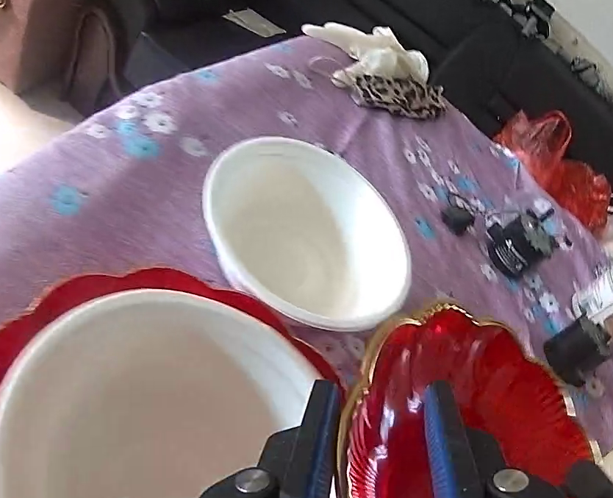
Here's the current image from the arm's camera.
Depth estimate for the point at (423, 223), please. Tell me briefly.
453 millimetres from the camera.
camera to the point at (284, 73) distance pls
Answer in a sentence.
The camera is 477 millimetres from the point at (284, 73).
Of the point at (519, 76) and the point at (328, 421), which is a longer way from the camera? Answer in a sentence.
The point at (519, 76), it's more distant.
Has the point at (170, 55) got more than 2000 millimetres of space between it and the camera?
no
